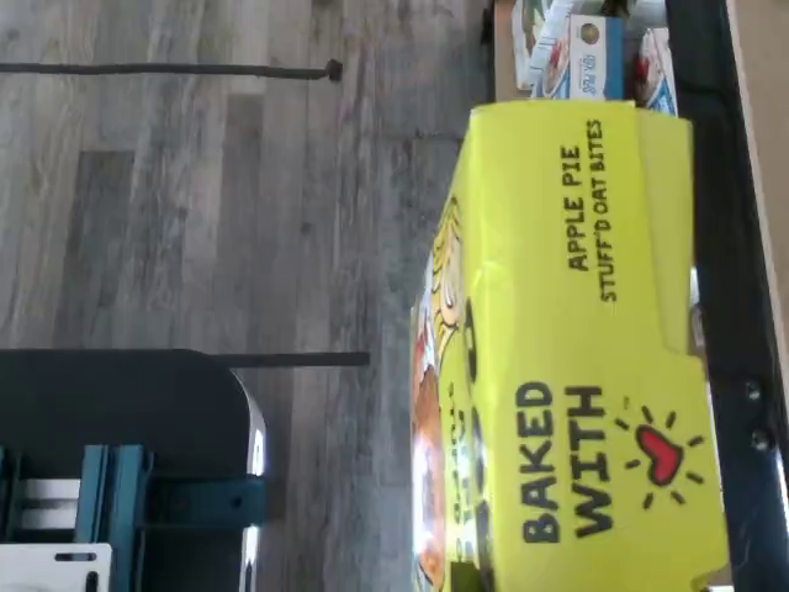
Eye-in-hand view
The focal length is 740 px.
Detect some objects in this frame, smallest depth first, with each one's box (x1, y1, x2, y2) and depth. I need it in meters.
- white plastic part: [0, 544, 112, 592]; 0.544 m
- blue and white box: [533, 15, 624, 101]; 0.848 m
- blue and white box: [634, 28, 678, 116]; 0.874 m

